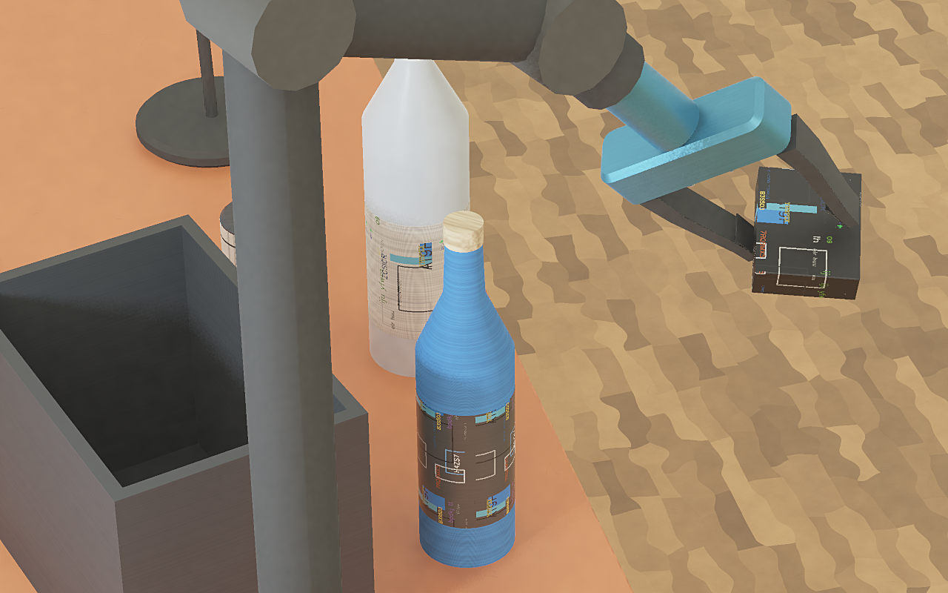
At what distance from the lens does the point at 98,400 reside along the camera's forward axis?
2.44 meters

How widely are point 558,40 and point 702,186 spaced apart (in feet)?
8.70

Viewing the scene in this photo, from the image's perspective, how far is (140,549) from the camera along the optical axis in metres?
2.15

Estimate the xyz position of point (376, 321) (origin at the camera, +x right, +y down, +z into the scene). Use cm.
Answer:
(-8.3, 2.1, 258.7)

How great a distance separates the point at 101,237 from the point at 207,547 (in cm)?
65.6

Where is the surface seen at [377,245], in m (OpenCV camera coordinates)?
(-0.080, -0.042, 2.538)

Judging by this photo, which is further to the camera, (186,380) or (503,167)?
(503,167)

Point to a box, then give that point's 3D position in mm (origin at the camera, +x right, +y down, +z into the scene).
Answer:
(802, 239), at (232, -40, 2148)

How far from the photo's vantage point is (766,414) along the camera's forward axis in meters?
4.11

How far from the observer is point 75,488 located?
2.19 meters

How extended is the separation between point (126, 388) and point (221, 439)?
0.09 meters

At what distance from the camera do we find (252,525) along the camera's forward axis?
2193 mm

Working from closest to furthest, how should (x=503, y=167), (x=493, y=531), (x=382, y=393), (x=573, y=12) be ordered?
1. (x=573, y=12)
2. (x=493, y=531)
3. (x=382, y=393)
4. (x=503, y=167)

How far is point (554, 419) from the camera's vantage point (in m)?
4.10

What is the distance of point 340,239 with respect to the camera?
2.77 metres

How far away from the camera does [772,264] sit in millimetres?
2137

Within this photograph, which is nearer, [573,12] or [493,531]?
[573,12]

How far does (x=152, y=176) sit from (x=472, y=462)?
0.65 metres
